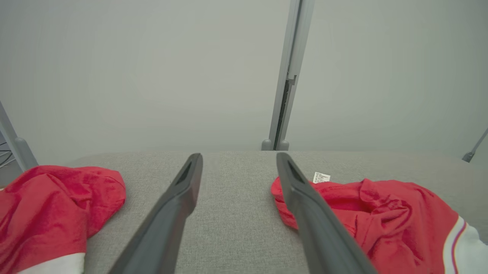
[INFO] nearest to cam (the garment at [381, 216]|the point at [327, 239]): The point at [327, 239].
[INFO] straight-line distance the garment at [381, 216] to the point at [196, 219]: 23.3cm.
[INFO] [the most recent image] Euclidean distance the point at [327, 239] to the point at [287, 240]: 20.7cm.
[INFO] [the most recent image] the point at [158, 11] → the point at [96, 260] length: 64.6cm.
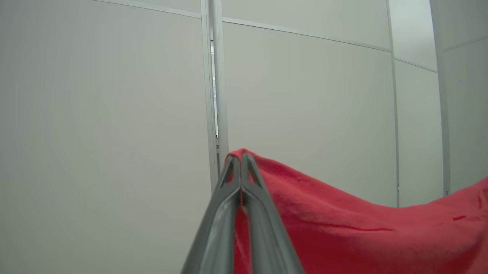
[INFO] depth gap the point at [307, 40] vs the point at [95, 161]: 29.8cm.
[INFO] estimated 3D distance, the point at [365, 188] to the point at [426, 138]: 53.0cm.
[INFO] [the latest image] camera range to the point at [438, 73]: 106.4cm.
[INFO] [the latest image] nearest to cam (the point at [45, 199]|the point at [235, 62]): The point at [45, 199].
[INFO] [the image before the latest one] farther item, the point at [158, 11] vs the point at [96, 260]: The point at [158, 11].
